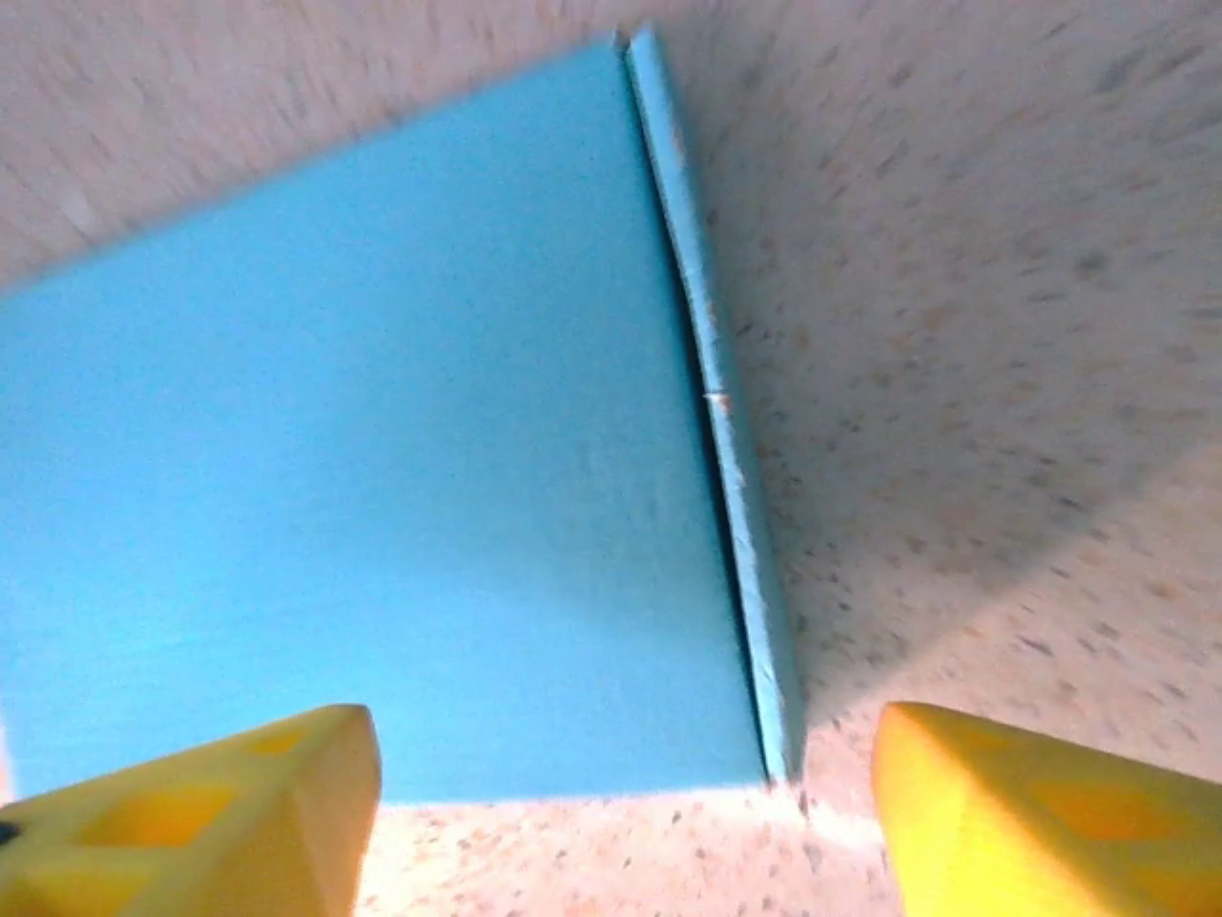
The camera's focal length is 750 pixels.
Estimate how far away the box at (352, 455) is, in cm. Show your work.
Actual size ~ 12.8 cm
Edge pixels: (297, 169), (420, 801)
Size in pixels = sqrt((420 - 297)**2 + (801 - 169)**2) = 644 px
Depth = focal length * actual size / size in pixels = 750 * 12.8 / 644 = 14.9 cm
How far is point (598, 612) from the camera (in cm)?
13.0
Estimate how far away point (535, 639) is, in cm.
13.5
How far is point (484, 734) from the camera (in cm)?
14.1
